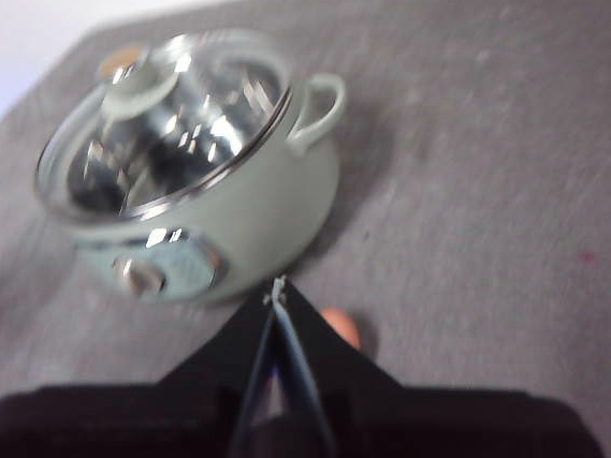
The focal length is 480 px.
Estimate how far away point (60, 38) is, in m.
1.165
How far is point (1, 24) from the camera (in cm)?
119.6
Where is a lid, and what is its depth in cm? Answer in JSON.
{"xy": [206, 120], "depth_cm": 50.6}
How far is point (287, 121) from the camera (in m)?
0.358
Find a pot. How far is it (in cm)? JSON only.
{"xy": [197, 221], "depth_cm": 33.4}
